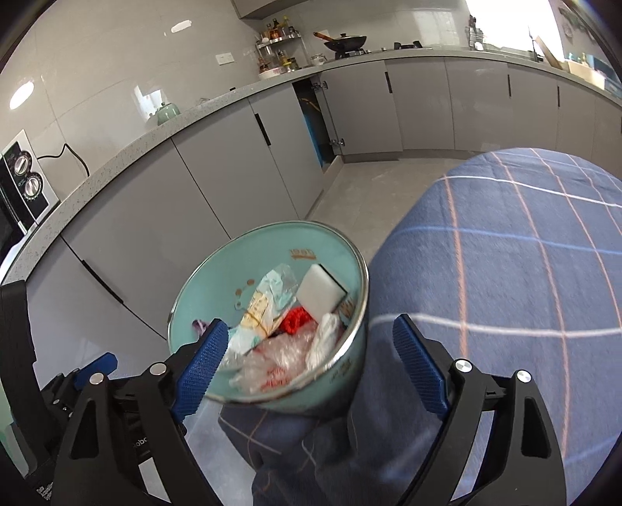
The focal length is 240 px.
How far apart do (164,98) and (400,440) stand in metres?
1.51

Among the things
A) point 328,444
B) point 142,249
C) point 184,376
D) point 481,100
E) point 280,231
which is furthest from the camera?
point 481,100

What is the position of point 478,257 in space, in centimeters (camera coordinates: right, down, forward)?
(13.2, 0.1, 15.2)

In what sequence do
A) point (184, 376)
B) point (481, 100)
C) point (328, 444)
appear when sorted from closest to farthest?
point (184, 376) → point (328, 444) → point (481, 100)

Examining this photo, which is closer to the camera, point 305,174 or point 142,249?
point 142,249

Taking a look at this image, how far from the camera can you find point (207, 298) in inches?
11.71

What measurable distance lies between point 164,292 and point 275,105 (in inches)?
34.66

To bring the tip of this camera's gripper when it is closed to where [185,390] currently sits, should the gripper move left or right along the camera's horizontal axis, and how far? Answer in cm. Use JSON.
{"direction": "left", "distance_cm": 4.3}

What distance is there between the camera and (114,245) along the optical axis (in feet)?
1.42

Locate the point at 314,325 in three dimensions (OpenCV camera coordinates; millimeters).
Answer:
(8, 86, 292)

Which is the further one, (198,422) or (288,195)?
(288,195)

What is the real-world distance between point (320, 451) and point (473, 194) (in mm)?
291

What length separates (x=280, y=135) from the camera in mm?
981

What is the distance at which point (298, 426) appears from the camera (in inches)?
11.94

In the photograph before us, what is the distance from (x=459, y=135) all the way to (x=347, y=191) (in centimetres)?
88.4

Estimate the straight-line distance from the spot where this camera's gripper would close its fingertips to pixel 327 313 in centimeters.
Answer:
15.3

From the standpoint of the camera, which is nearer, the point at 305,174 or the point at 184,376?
the point at 184,376

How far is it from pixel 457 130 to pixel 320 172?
97.7 cm

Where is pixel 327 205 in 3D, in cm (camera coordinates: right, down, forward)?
(11.7, -29.9, 140.4)

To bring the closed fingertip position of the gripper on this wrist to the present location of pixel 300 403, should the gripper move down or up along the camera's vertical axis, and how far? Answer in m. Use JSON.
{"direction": "down", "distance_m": 0.099}

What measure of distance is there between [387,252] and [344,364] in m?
0.10

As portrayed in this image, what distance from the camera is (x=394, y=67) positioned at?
1.06 metres

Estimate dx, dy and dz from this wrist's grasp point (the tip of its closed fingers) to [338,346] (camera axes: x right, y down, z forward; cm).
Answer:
(2.0, 2.8, 3.1)

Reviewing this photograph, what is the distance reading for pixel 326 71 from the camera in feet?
4.03

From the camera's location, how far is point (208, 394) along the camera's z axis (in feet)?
0.52

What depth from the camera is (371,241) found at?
43.00 inches

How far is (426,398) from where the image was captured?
68mm
